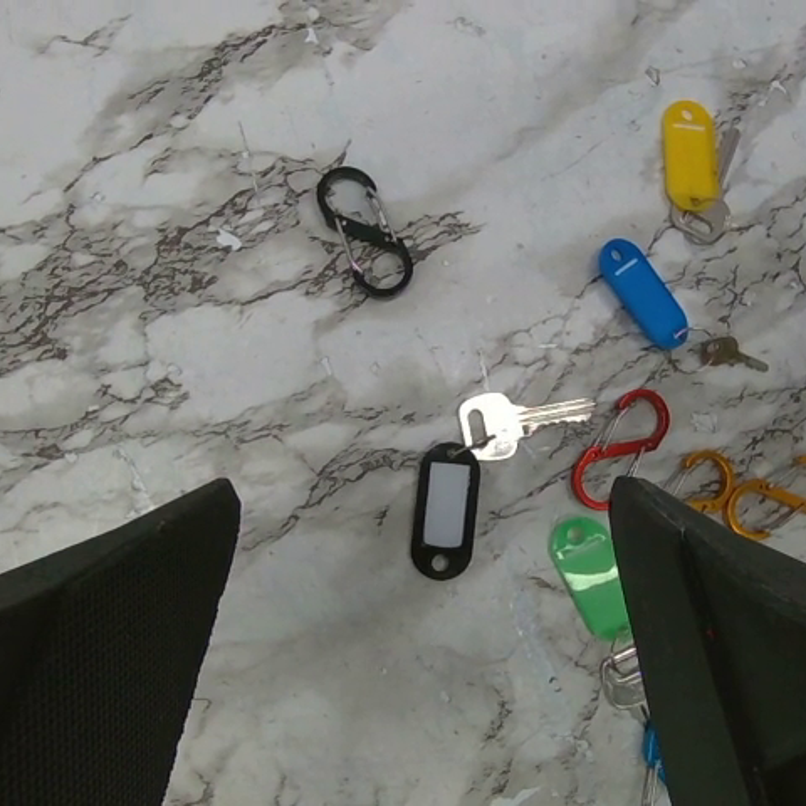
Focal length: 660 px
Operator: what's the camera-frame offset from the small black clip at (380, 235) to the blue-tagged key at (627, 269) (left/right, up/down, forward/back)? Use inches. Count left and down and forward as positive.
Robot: -3.7, +0.3, +0.7
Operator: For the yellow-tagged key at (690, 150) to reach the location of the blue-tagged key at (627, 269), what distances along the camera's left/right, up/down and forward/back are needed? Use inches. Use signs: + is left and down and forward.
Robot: +1.2, +2.0, -0.5
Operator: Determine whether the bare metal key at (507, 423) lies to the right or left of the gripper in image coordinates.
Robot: right
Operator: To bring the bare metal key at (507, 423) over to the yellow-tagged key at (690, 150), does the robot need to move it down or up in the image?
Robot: up
